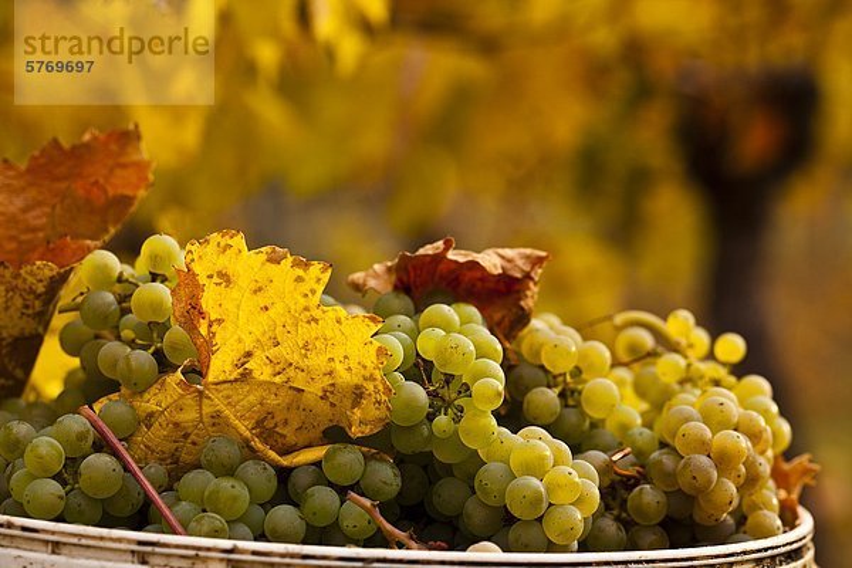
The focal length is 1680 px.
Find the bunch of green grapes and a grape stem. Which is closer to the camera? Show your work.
Bunch of green grapes: pixel (656, 429), depth ≈ 63.2 cm
Grape stem: pixel (131, 467), depth ≈ 54.8 cm
Depths: 54.8 < 63.2
Answer: grape stem
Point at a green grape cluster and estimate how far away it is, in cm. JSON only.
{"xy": [125, 323], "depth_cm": 60.0}
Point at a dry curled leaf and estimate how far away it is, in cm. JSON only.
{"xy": [260, 359], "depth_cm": 56.7}
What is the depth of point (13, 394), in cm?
63.9
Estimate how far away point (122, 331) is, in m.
0.604
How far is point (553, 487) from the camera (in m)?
0.558
